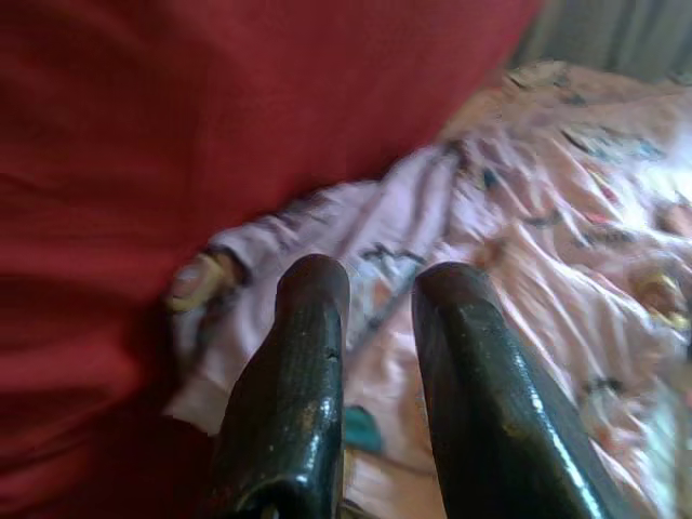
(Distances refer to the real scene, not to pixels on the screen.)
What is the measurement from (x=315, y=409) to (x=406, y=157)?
0.66 meters

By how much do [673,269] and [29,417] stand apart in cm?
62.4

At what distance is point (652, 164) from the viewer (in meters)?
0.86

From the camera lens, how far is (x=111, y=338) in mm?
346

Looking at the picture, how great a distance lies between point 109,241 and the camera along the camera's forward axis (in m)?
0.28

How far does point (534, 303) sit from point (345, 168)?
0.921 ft

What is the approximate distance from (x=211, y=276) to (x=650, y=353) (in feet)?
1.40

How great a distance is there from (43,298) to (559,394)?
29.3 centimetres

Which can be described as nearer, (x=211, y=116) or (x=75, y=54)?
(x=75, y=54)

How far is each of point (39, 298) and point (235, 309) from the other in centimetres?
18.0

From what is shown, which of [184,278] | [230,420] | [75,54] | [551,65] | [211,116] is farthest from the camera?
[551,65]

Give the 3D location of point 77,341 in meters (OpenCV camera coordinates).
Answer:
(-0.196, 0.058, 0.310)

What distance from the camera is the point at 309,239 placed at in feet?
1.60

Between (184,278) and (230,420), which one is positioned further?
(184,278)

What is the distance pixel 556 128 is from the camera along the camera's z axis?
94.0 centimetres

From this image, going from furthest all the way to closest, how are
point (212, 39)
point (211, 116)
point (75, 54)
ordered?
point (211, 116) → point (212, 39) → point (75, 54)

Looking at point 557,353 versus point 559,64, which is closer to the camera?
point 557,353

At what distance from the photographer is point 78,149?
223mm

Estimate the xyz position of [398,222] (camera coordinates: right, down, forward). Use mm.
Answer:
(59, -47, 556)

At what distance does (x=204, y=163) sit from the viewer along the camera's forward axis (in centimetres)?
31.2

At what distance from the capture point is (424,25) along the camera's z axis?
0.43 m

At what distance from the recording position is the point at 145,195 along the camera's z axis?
11.11 inches

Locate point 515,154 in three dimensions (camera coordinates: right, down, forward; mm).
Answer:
(307, -197, 821)
